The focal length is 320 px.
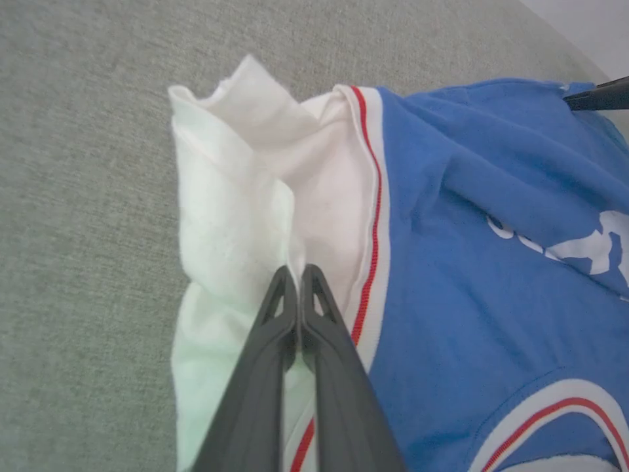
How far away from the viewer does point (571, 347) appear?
0.577 ft

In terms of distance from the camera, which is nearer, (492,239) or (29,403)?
(29,403)

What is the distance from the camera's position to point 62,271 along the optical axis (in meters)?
0.097

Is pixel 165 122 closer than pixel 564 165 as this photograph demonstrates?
Yes

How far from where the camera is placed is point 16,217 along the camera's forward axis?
0.308 feet

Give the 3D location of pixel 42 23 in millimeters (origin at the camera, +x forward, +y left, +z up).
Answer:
(102, 93, 73)

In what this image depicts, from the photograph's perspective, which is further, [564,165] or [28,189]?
[564,165]

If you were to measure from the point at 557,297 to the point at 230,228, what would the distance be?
182mm

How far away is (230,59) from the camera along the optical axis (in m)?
0.126

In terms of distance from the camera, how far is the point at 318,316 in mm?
81

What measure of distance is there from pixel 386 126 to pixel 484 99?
88mm

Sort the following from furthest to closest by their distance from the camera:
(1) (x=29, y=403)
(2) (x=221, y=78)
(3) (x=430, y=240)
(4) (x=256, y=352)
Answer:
(3) (x=430, y=240), (2) (x=221, y=78), (1) (x=29, y=403), (4) (x=256, y=352)

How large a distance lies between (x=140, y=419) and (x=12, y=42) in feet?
0.429

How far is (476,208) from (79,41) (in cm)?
17.9

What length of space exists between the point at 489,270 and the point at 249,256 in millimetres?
121

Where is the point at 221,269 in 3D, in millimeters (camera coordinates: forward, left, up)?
(94, 27, -10)

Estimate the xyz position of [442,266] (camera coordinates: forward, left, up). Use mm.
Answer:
(147, -58, -14)

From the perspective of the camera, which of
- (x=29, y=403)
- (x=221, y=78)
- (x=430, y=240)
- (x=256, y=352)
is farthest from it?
(x=430, y=240)

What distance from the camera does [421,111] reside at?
0.144m

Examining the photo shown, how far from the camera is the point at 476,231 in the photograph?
159 mm

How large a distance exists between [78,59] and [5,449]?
0.410ft

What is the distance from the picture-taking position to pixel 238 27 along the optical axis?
0.428 ft

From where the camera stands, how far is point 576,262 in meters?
0.182
